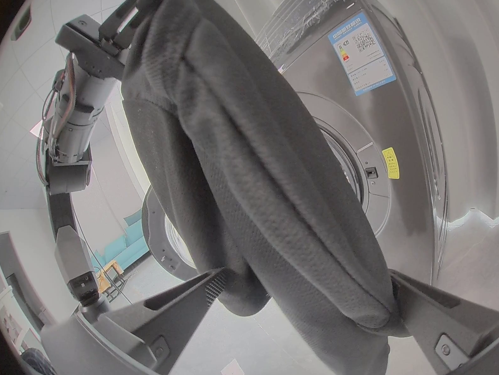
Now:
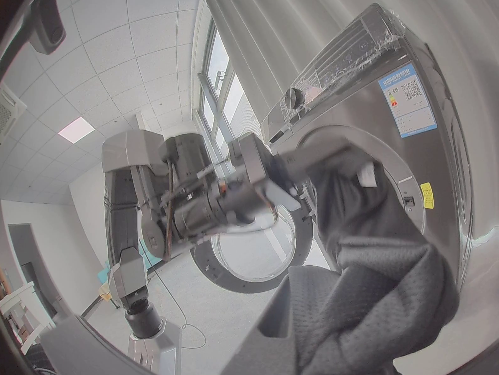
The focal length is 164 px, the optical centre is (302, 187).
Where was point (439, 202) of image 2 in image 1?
[406, 172]
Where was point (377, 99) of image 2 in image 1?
[328, 55]
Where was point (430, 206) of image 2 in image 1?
[396, 176]
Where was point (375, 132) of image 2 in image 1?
[328, 94]
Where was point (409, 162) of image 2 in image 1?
[367, 125]
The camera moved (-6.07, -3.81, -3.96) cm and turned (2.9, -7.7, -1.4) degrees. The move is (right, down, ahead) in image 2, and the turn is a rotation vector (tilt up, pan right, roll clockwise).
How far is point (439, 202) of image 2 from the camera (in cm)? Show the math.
In image 1: (406, 172)
Lens distortion: too large to triangulate
Depth ≈ 25.2 cm
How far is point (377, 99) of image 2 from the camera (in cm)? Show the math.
In image 1: (328, 55)
Lens distortion: too large to triangulate
Depth ≈ 25.8 cm
